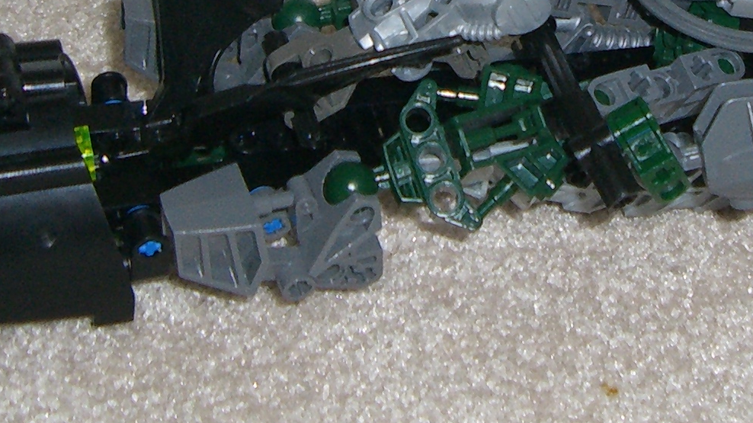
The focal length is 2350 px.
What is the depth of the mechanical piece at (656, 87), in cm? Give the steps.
Opposite edges: (595, 101), (744, 64)
Real size ≈ 3.0 cm
Size in pixels = √((744 − 595)² + (101 − 64)²) = 154 px
Depth = focal length × real size ÷ size in pixels = 2350 × 3.0 ÷ 154 = 45.8 cm
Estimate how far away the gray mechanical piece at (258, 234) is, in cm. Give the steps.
Opposite edges: (173, 244), (381, 216)
Real size ≈ 3.9 cm
Size in pixels = √((381 − 173)² + (244 − 216)²) = 210 px
Depth = focal length × real size ÷ size in pixels = 2350 × 3.9 ÷ 210 = 43.6 cm
